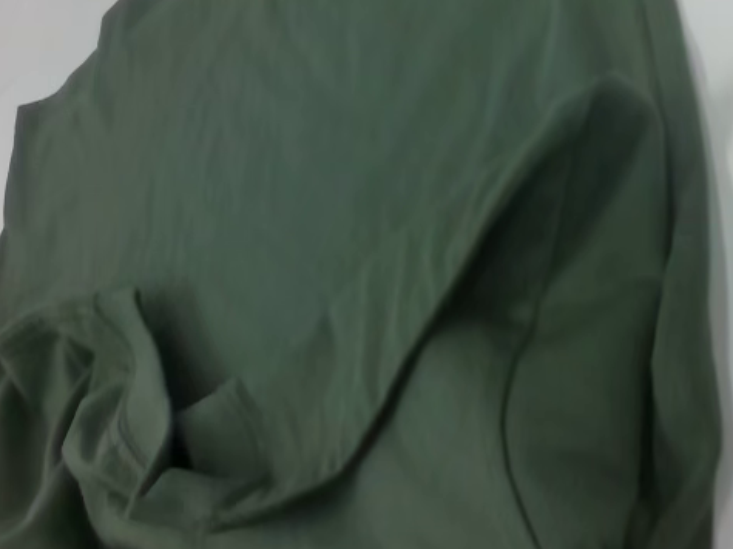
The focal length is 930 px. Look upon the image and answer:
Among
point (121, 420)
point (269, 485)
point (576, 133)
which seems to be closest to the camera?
point (576, 133)

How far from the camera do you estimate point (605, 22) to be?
27.6cm

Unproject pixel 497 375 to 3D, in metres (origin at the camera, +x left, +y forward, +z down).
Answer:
(-0.035, 0.249, 0.027)

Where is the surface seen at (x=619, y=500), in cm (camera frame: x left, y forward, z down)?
(-6.0, 22.2, 5.3)

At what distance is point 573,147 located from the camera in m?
0.259

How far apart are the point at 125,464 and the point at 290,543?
126 millimetres

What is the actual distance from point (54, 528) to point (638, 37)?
0.318 metres

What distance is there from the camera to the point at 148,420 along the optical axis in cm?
39.0

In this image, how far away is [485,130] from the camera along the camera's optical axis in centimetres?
29.9

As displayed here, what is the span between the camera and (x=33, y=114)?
710 millimetres

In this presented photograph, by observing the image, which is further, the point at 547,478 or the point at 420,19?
the point at 420,19

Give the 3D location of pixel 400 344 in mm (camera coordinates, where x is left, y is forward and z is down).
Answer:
(-10, 278, 21)

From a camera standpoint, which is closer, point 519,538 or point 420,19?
point 519,538

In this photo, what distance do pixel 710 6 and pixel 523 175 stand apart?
0.066 metres

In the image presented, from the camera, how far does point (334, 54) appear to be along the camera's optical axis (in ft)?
1.282

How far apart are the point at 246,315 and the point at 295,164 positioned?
0.065m

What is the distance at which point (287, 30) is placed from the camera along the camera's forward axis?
0.433 meters

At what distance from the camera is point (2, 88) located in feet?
2.853

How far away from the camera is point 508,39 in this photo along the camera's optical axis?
12.03 inches

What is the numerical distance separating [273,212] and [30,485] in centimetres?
20.1

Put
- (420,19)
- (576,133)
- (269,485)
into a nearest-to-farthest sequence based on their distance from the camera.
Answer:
(576,133), (269,485), (420,19)

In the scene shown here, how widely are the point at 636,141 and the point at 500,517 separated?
106 millimetres

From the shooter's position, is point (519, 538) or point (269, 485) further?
point (269, 485)
